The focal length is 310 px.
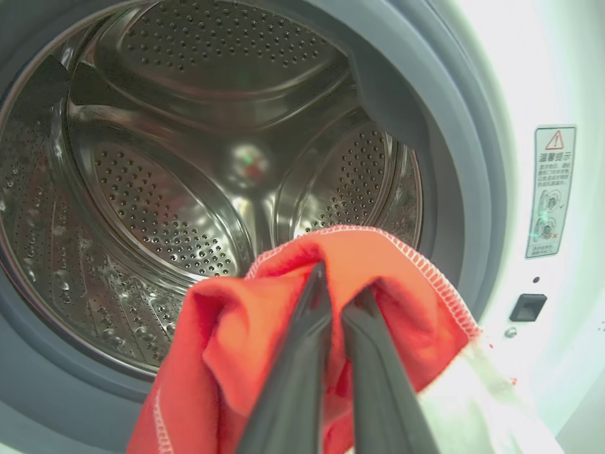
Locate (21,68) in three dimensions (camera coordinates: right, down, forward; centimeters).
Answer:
(-15.4, -8.7, 18.0)

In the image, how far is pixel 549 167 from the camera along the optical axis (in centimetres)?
15.9

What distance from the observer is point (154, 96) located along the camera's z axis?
46.2 cm

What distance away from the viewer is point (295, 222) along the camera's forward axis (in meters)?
0.544

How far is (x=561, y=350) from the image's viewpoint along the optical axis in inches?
7.88

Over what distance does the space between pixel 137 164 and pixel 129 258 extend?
157 millimetres

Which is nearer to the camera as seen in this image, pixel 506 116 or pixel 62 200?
pixel 506 116

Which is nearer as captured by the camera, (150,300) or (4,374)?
(4,374)

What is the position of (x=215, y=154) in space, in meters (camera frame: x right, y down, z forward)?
(-0.131, -0.111, 0.498)

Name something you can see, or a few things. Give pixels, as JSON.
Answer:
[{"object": "grey rubber ring", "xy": [468, 190]}]

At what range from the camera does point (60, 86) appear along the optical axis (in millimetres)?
416

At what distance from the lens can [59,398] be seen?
21.8 centimetres

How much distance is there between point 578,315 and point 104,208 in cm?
62.3

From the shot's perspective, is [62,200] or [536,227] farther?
[62,200]

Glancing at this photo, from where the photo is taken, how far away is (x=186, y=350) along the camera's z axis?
0.096 m

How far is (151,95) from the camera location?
461 millimetres

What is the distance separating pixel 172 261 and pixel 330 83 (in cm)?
40.0

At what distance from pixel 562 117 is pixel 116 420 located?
35.5 cm
